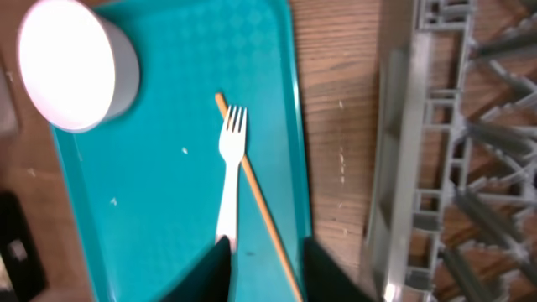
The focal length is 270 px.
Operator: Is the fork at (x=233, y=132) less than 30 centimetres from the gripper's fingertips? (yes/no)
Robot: Yes.
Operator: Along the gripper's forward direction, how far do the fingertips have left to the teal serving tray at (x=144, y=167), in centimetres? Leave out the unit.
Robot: 20.3
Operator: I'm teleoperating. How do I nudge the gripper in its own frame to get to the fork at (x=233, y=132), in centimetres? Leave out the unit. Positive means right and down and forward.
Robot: (-3.3, 2.6, 18.1)
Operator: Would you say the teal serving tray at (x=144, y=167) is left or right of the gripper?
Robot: left
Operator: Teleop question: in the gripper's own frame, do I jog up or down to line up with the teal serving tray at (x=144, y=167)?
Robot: down
